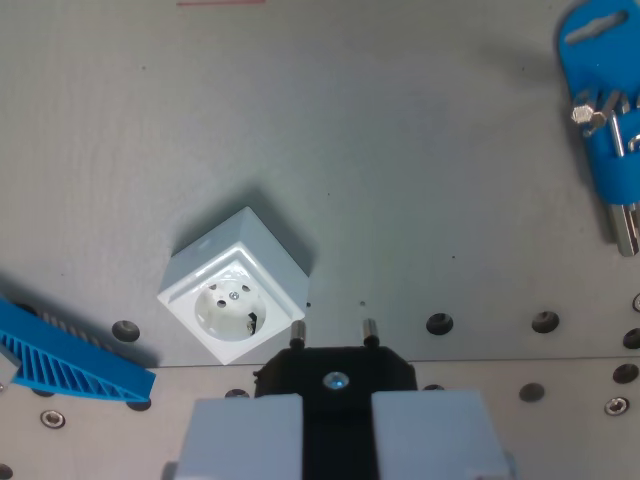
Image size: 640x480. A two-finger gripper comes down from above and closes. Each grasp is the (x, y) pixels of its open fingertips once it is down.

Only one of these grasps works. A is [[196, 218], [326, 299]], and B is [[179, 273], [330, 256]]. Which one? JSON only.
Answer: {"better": "A", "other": "finger_hits_object"}

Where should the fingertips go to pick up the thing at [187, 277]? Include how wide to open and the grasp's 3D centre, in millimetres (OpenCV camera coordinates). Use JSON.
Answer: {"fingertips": [[196, 219], [309, 316]], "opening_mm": 89, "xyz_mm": [-39, 18, 361]}

